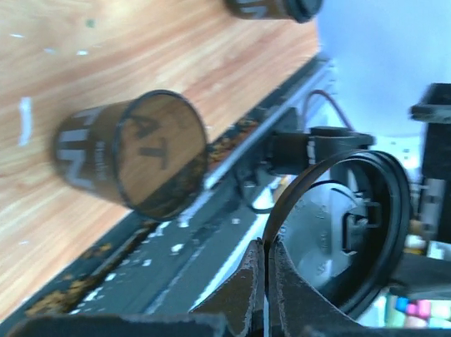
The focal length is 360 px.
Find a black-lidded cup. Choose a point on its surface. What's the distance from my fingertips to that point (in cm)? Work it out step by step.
Where the fingertips would meet: at (267, 245), depth ≈ 14.9 cm
Black-lidded cup: at (115, 133), depth ≈ 21.2 cm
Forward = object depth - fingertip depth = 21.2 - 14.9 = 6.3 cm
Right of the fingertips ≈ -9.0 cm
Down from the fingertips ≈ -5.9 cm
Distance = √(forward² + right² + down²) = √(6.3² + (-9.0)² + (-5.9)²) = 12.5 cm
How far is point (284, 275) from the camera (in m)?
0.101
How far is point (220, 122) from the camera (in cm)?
44.4
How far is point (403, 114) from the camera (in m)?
0.751
